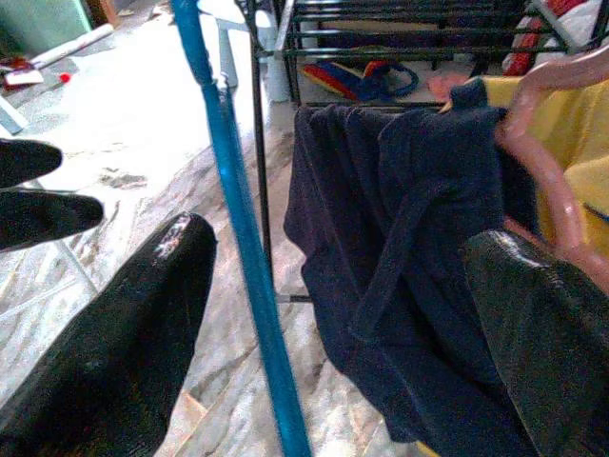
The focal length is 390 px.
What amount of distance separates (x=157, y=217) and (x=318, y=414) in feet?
2.230

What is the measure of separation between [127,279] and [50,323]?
1.023 metres

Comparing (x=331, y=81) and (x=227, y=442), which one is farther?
(x=331, y=81)

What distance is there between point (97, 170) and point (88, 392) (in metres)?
1.344

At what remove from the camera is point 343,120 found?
276mm

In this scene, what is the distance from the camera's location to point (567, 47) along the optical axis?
616mm

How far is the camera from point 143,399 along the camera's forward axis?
0.212ft

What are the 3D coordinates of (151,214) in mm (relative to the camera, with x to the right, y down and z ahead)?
(-434, -30, 1094)

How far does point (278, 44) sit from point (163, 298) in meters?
0.659

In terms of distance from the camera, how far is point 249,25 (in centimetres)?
62.0

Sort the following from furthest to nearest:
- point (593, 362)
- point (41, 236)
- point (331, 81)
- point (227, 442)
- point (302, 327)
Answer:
point (331, 81) → point (302, 327) → point (227, 442) → point (41, 236) → point (593, 362)

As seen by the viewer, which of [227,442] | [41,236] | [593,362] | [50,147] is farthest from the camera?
[227,442]

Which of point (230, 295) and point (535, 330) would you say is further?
point (230, 295)

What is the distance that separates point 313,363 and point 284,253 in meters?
0.286

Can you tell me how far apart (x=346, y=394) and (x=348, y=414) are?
3.7 centimetres

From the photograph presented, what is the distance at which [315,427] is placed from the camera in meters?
0.730

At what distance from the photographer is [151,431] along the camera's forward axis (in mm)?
68

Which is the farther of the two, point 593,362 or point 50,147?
point 50,147

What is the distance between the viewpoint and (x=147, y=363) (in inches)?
2.55

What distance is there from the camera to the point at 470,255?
0.097 m

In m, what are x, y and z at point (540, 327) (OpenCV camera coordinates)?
(0.043, 0.019, 0.071)

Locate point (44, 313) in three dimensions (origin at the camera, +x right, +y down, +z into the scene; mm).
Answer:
(-617, 209, 912)

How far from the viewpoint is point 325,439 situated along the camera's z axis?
71.6 cm
